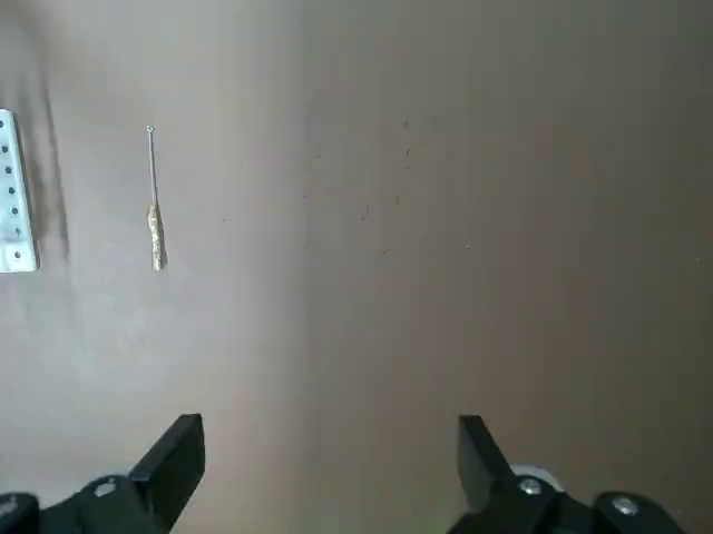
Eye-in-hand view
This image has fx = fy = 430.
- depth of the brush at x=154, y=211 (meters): 0.594
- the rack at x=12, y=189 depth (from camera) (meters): 0.579
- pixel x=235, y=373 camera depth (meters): 0.629
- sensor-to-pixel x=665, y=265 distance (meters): 0.584
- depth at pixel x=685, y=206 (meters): 0.570
